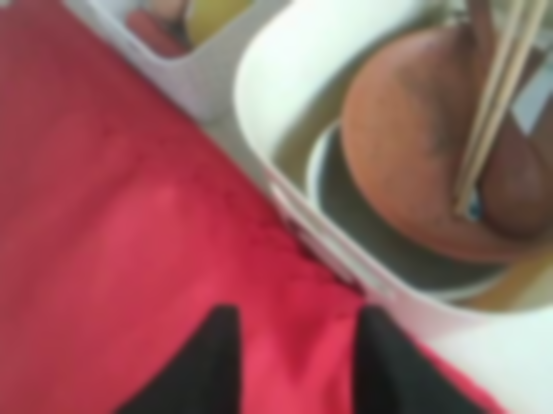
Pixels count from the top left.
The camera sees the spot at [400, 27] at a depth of 0.33 m.
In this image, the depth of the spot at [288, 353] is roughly 0.33 m.
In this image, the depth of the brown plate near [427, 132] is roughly 0.30 m.
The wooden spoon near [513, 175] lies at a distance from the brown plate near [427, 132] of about 0.05 m.
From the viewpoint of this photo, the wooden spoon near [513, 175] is 0.27 m away.
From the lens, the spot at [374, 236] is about 0.31 m away.
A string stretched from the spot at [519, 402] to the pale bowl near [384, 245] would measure 0.12 m.
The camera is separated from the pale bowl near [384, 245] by 0.31 m.
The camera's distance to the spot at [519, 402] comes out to 0.30 m.
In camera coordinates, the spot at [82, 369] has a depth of 0.33 m.
